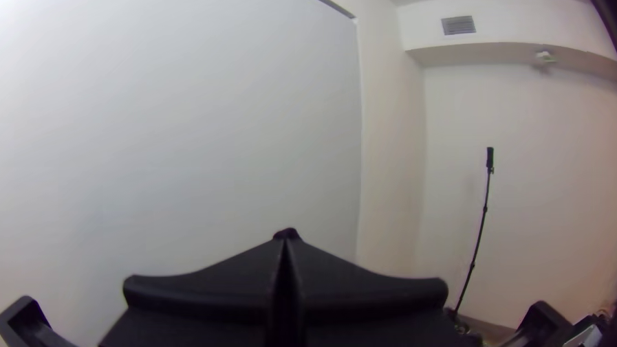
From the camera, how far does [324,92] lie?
0.832 m

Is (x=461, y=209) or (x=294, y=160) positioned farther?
(x=461, y=209)

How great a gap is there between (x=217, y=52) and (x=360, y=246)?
976 millimetres

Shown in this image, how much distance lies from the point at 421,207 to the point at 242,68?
5.130 feet

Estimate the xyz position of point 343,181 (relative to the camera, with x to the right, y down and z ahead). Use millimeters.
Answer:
(139, 32, 933)

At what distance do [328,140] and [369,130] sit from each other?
0.295 m

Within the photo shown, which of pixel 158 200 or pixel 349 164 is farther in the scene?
pixel 349 164

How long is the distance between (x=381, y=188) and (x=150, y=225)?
39.82 inches

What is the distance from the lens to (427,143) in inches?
63.37

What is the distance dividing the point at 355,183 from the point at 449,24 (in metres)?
1.249

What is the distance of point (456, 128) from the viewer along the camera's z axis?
145.0 centimetres

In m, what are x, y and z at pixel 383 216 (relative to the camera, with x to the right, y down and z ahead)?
(0.397, 0.220, 1.193)

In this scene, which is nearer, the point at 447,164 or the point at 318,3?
the point at 318,3

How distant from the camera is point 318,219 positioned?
2.779ft

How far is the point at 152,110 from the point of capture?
44.3 centimetres

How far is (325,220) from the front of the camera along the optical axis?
2.879ft

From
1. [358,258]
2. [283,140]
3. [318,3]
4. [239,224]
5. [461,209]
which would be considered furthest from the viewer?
[461,209]

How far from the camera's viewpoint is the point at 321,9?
32.04 inches

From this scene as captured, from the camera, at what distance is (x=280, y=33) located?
2.228 feet

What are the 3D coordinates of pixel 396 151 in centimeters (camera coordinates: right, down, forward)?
(48.7, -12.2, 124.5)

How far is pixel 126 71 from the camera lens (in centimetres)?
38.4

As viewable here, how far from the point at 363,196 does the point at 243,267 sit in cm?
101.8

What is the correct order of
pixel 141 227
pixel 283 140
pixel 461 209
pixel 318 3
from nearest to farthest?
pixel 141 227
pixel 283 140
pixel 318 3
pixel 461 209
